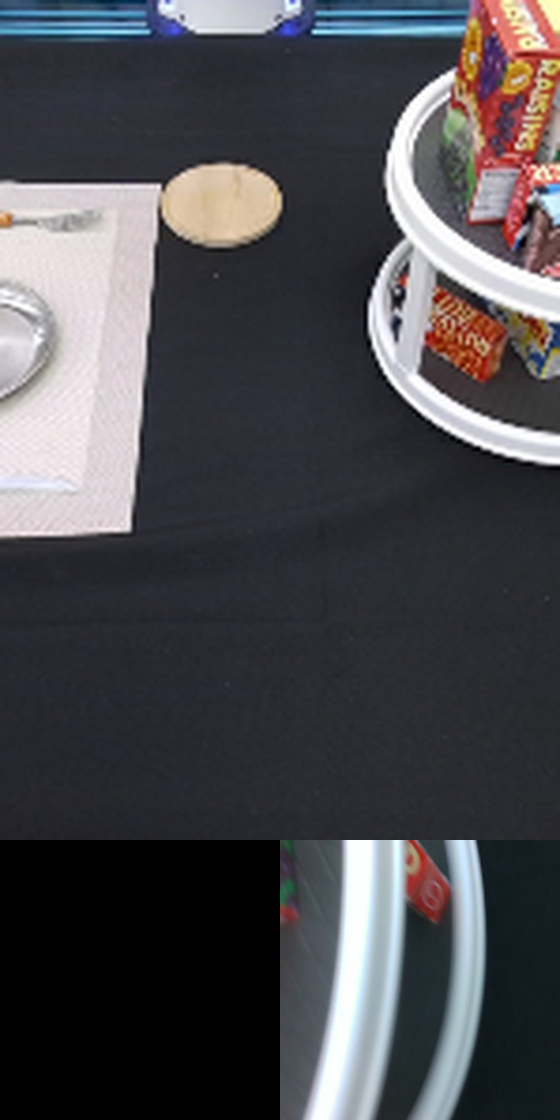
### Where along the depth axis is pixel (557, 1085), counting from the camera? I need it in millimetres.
302 mm.

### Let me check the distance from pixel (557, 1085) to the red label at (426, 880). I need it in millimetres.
124 mm.

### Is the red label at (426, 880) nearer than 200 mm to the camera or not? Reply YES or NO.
NO.

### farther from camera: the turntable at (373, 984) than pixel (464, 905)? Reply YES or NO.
NO.

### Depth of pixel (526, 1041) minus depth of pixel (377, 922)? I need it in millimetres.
143 mm.

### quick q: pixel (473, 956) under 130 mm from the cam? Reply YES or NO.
NO.

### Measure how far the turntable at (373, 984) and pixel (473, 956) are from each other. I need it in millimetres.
154 mm.

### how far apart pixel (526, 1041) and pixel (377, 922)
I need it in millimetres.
172 mm.

